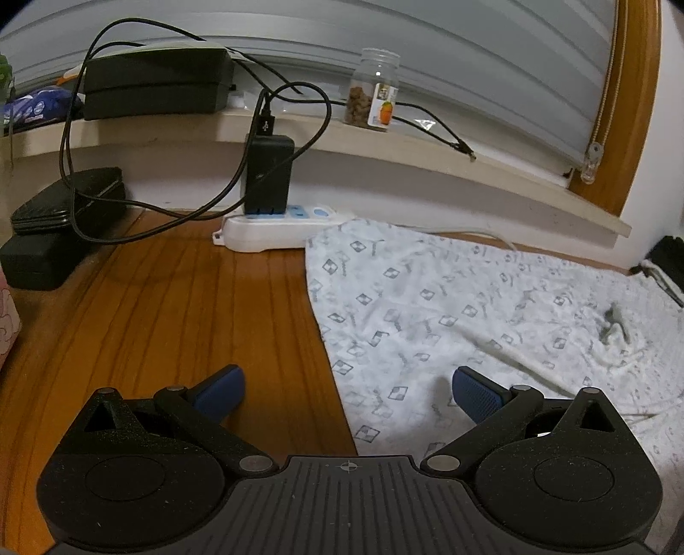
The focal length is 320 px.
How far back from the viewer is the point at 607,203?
464 millimetres

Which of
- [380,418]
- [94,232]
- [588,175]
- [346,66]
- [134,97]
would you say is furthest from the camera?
[588,175]

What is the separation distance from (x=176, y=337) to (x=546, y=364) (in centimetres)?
24.6

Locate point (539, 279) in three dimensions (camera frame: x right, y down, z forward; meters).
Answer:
(0.227, -0.013, 0.337)

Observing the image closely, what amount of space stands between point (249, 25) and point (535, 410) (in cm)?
41.9

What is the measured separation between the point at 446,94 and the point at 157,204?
388 mm

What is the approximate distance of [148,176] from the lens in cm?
27.6

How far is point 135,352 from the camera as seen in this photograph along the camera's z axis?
14.9cm

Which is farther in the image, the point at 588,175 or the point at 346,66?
the point at 588,175

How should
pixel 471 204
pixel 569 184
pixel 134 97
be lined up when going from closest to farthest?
1. pixel 134 97
2. pixel 471 204
3. pixel 569 184

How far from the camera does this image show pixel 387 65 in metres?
0.26

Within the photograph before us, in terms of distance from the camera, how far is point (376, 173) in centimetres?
35.0

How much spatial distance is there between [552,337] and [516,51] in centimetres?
43.3

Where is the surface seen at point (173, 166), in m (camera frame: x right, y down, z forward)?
(-0.185, -0.130, 0.281)

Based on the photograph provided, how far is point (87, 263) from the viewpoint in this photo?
0.20 metres

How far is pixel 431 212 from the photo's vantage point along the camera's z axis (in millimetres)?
398

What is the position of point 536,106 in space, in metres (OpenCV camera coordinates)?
(0.310, -0.307, 0.401)

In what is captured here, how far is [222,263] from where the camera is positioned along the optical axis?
0.24 meters

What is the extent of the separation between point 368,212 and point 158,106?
260 millimetres

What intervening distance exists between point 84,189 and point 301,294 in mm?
207

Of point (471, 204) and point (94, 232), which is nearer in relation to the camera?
point (94, 232)

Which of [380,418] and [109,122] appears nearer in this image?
[380,418]

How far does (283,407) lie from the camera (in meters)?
0.15
